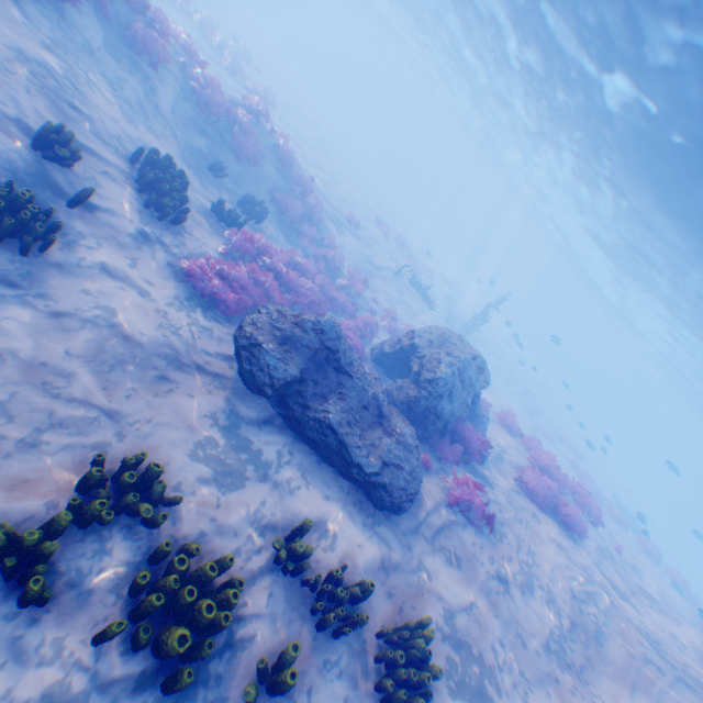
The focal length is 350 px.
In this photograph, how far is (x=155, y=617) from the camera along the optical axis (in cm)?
403

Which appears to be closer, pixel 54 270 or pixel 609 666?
pixel 54 270

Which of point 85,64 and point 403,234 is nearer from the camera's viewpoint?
point 85,64

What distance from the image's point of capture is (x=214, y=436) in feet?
19.6

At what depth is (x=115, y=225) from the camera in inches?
280

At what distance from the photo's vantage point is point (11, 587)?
3.42 meters

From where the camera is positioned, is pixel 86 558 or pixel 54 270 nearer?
pixel 86 558

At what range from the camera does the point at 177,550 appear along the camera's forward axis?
461 cm

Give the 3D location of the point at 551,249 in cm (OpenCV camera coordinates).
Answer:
(3229, -1637, 5662)

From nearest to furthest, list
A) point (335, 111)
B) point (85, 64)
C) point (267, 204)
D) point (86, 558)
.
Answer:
point (86, 558), point (85, 64), point (267, 204), point (335, 111)

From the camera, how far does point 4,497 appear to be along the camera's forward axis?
149 inches

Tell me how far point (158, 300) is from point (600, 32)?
18.6 metres

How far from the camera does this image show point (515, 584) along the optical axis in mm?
7812

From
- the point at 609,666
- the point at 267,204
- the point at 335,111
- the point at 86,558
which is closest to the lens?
the point at 86,558

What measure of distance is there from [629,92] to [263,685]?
2176 centimetres

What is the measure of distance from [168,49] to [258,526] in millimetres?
15099

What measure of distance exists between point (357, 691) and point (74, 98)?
1218 centimetres

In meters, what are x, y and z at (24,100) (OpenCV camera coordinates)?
(-5.95, -4.57, 6.40)

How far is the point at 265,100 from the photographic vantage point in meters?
23.8

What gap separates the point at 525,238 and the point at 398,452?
3222 inches

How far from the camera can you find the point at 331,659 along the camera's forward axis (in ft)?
15.8

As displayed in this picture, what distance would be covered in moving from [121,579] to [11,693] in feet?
3.61

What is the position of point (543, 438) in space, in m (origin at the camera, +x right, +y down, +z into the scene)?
(15.82, 7.21, 29.02)
